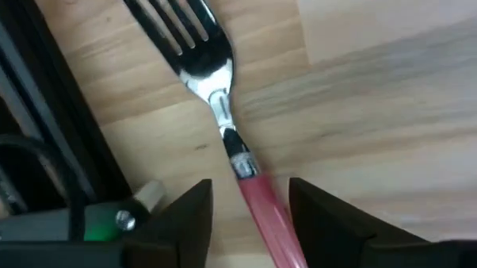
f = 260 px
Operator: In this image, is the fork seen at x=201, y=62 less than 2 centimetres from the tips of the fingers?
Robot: Nope.
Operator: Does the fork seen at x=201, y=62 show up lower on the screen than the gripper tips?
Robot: Nope.
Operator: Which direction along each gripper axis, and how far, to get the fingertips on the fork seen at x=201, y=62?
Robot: 2.0 centimetres to the left, 5.2 centimetres up, 1.2 centimetres forward.
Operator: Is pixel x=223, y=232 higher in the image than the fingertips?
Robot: Nope.
